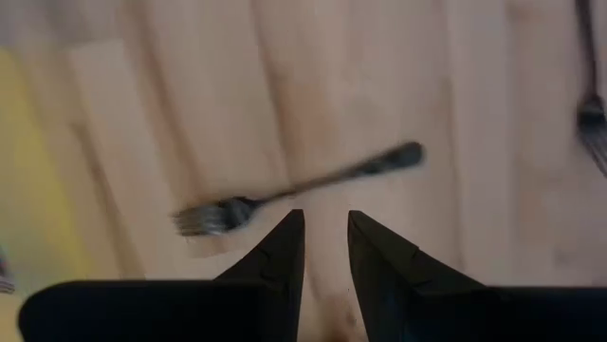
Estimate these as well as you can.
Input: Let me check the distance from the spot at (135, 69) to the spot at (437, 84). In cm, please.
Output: approx. 22.2 cm
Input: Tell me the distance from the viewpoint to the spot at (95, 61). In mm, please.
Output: approx. 213 mm
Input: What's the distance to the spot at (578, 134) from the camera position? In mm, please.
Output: approx. 251 mm
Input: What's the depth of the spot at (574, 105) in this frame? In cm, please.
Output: approx. 24.5 cm
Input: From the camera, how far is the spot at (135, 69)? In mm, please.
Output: approx. 216 mm
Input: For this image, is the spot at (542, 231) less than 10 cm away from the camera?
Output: no
